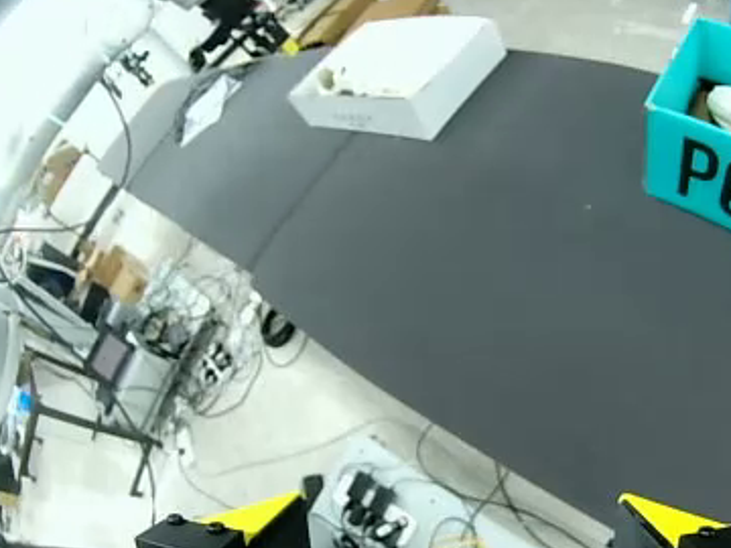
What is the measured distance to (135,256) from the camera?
9.613ft

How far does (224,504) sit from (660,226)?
1795 mm

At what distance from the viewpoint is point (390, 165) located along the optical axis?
2.514 ft

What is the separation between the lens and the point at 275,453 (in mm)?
1534

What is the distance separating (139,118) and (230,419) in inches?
74.50

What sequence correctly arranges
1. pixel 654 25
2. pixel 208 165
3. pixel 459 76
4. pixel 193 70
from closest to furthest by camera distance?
pixel 459 76 < pixel 208 165 < pixel 654 25 < pixel 193 70

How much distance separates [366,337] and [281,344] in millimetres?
1233

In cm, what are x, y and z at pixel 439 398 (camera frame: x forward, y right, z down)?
(50.5, 8.9, 15.2)

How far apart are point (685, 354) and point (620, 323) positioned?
87 mm

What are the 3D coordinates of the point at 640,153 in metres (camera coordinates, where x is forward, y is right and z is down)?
(0.528, 0.390, -0.199)

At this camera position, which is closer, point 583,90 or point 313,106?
point 583,90

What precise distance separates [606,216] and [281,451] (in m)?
1.419

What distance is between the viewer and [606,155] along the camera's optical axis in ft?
1.825

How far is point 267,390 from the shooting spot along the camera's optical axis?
169.7cm

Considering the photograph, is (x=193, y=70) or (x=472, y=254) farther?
(x=193, y=70)

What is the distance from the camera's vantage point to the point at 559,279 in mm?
500

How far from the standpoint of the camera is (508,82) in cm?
74.1

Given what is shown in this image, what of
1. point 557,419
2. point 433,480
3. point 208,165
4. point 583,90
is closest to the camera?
point 557,419

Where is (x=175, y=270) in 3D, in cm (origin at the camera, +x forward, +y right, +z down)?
(243.3, -115.4, -6.0)

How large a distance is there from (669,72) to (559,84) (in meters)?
0.290

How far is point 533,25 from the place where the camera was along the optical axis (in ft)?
7.072

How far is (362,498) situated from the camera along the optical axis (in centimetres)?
111.5
